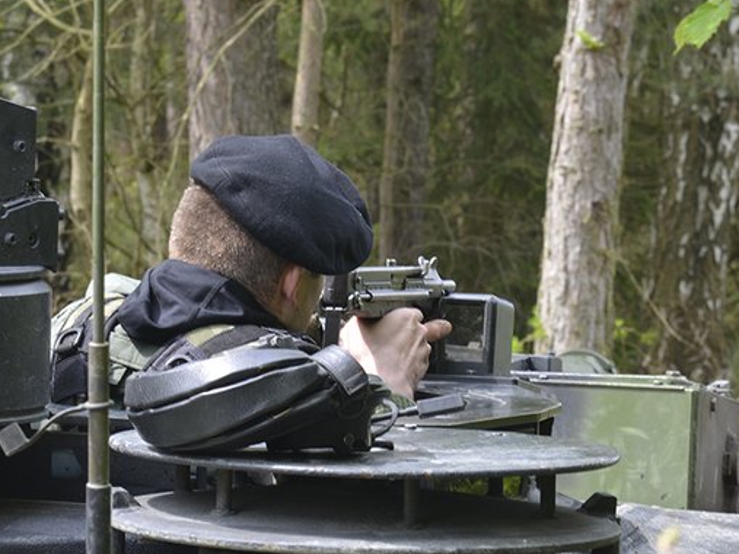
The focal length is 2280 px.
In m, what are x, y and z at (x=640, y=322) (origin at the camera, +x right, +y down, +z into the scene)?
(2.06, 0.35, 17.37)

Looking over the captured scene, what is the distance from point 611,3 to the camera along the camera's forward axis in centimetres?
1200

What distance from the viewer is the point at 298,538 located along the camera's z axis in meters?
3.87

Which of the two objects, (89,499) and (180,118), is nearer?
(89,499)

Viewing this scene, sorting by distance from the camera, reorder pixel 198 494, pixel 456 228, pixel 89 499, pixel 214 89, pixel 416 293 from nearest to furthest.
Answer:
pixel 89 499
pixel 198 494
pixel 416 293
pixel 214 89
pixel 456 228

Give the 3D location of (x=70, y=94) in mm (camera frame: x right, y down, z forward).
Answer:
(-2353, -1440, 18040)

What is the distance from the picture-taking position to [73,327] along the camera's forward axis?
5.56 metres

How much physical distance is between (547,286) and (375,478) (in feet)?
27.6

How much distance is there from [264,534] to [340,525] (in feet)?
0.49

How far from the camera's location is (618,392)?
6.36 meters

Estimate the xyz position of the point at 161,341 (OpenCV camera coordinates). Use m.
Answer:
(-0.43, 0.13, 4.73)

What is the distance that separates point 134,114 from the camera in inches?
717

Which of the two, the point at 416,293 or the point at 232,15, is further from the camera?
the point at 232,15

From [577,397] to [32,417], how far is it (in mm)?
2324

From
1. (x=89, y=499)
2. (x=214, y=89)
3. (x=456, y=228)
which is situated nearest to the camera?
(x=89, y=499)

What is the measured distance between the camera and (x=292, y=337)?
4.52m

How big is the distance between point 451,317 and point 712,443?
1.15 m

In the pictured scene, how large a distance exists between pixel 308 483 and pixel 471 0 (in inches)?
571

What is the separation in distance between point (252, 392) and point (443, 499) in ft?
1.67

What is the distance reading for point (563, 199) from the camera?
12.2m

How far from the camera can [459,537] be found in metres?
3.92

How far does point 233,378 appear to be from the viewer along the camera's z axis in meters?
3.91

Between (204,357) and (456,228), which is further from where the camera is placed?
(456,228)
